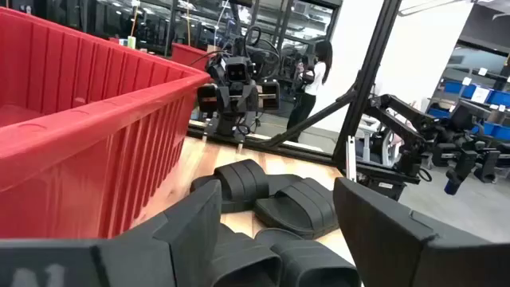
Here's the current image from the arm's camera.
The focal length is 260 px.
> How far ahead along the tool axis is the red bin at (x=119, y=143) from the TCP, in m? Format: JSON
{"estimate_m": 0.103}
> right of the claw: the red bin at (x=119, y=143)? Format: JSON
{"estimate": false}
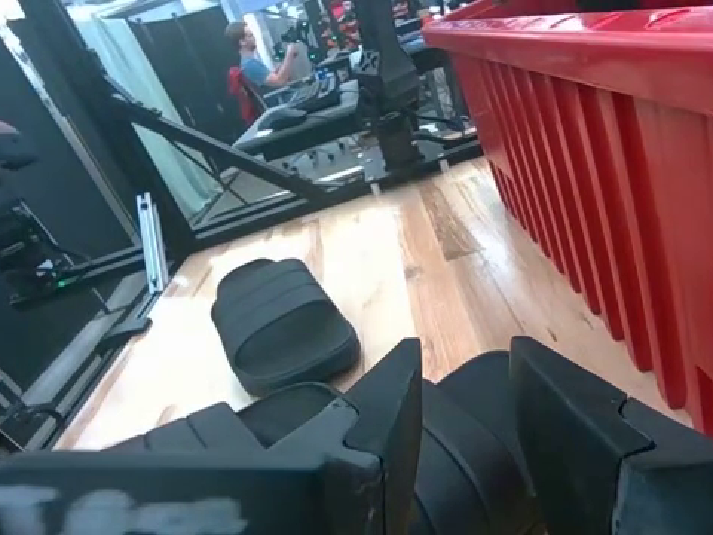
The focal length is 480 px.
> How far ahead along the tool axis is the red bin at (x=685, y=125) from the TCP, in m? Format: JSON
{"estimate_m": 0.048}
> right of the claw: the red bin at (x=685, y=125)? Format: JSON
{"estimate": true}
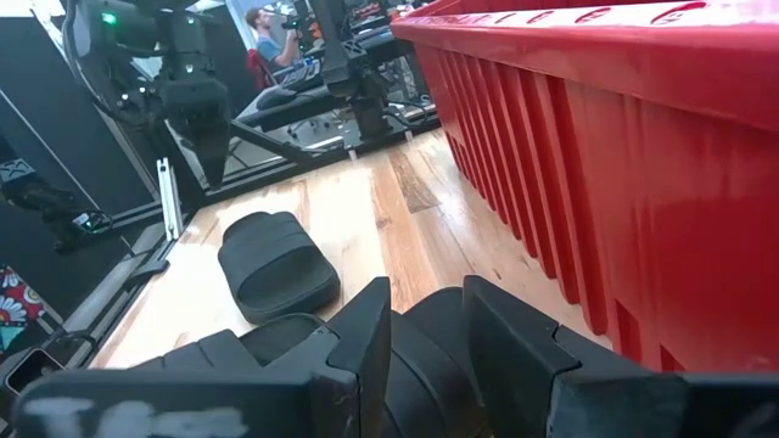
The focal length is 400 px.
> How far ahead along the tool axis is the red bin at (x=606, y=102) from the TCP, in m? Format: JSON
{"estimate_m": 0.050}
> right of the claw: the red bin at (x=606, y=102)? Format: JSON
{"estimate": true}
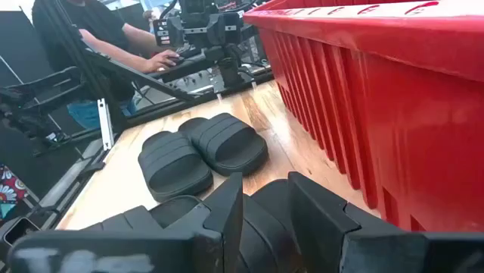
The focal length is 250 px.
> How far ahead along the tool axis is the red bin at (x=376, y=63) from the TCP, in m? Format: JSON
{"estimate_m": 0.048}
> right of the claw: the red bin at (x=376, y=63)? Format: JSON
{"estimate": true}
